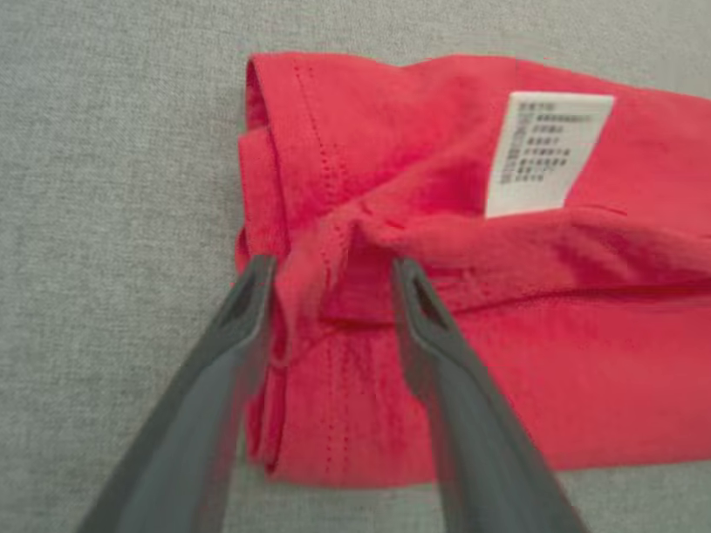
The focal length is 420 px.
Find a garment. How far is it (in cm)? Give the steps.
Pixel: (655, 304)
Edge pixels: (557, 70), (557, 468)
Span in pixels = 468 − 70 = 398 px
Physical span ≈ 14.3 cm
Distance from the camera = focal length × physical span / span in pixels = 420 × 14.3 / 398 = 15.1 cm
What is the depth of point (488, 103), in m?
0.139
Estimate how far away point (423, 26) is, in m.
0.192
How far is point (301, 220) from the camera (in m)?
0.120
